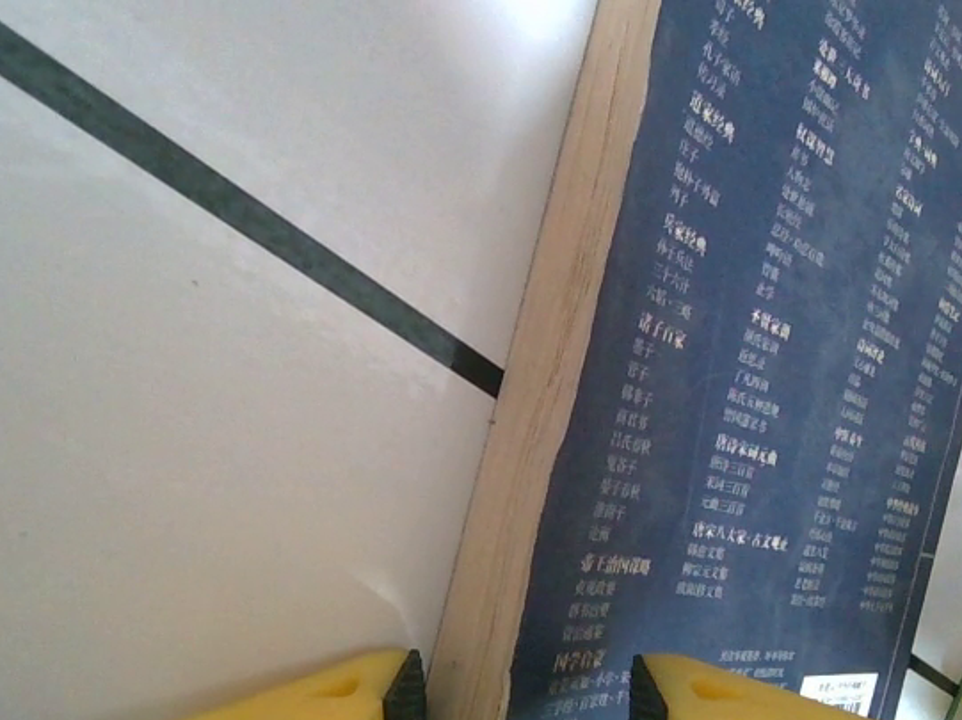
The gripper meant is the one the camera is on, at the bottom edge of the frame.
gripper lateral delta to the book @ x=790, y=191 (cm; count left as positive) ... -4.2
approach-axis distance from fingertips to the book @ x=790, y=191 (cm) ... 4.7
